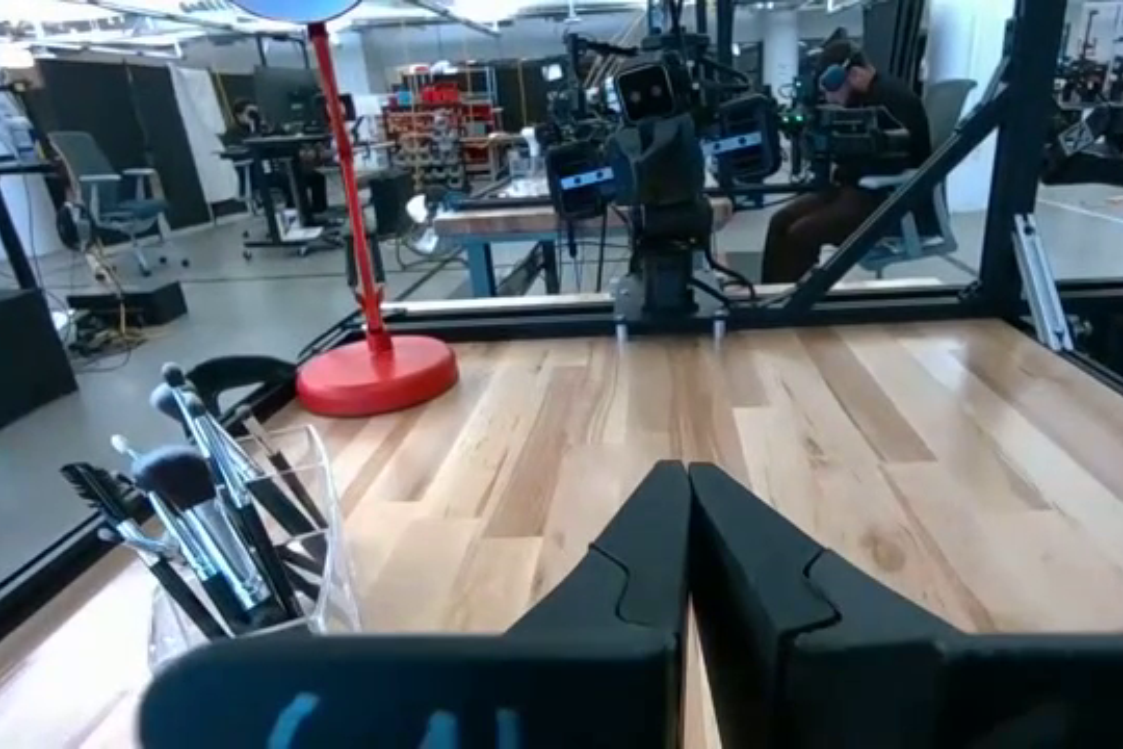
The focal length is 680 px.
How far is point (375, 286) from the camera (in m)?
0.639
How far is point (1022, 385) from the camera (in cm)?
56.7
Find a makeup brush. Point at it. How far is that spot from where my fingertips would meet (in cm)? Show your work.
Where the fingertips would meet: pixel (695, 499), depth: about 11.0 cm
Makeup brush: pixel (173, 471), depth: about 26.2 cm
Ahead = object depth - fingertip depth = 26.2 - 11.0 = 15.2 cm
Right of the fingertips: about -19.0 cm
Down from the fingertips: about 1.6 cm
Straight-line distance = sqrt(ahead^2 + right^2 + down^2) = sqrt(15.2^2 + (-19.0)^2 + 1.6^2) = 24.4 cm
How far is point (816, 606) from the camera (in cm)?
6.2
